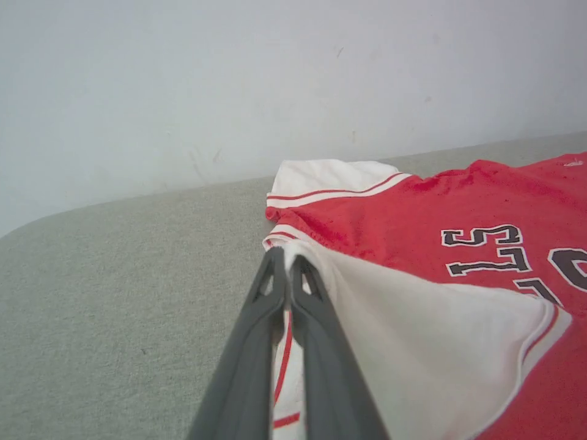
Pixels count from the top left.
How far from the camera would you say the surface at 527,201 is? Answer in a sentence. The z-distance from the camera to the surface at 527,201 is 29.1 cm.
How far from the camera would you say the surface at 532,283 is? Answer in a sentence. The z-distance from the camera to the surface at 532,283 is 21.4 cm.
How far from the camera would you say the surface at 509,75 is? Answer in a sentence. The z-distance from the camera to the surface at 509,75 is 46.4 cm.
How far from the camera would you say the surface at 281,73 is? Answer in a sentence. The z-distance from the camera to the surface at 281,73 is 40.4 cm.
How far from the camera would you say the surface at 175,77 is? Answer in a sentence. The z-distance from the camera to the surface at 175,77 is 38.1 cm.
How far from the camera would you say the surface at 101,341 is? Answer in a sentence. The z-distance from the camera to the surface at 101,341 is 21.0 cm.
